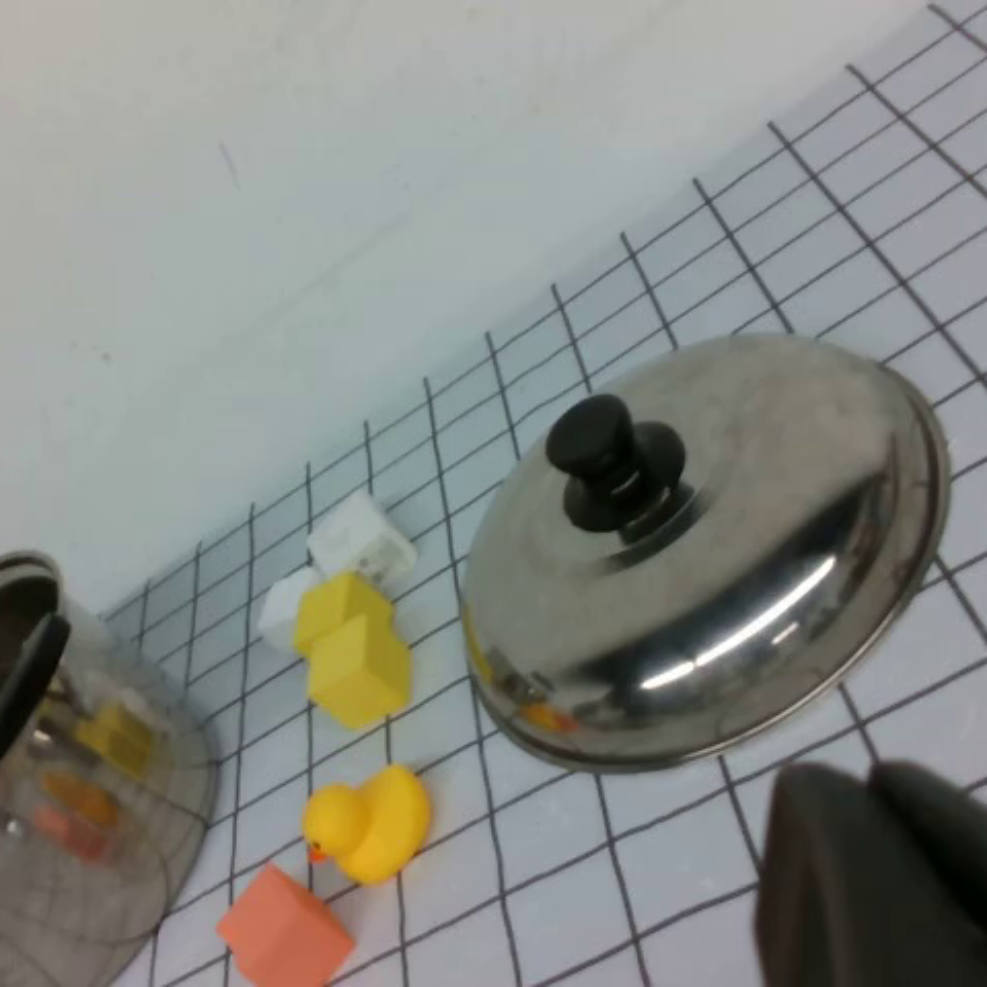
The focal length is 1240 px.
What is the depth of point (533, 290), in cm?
76.8
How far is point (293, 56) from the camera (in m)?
0.674
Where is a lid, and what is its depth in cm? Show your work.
Position in the image: (714, 558)
Endpoints: (476, 685), (932, 407)
Apparent size = sqrt((932 - 476)^2 + (685 - 407)^2) = 534 px
Actual size: about 21.5 cm
Depth = focal length * actual size / apparent size = 1240 * 21.5 / 534 = 49.9 cm
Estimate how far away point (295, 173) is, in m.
0.714
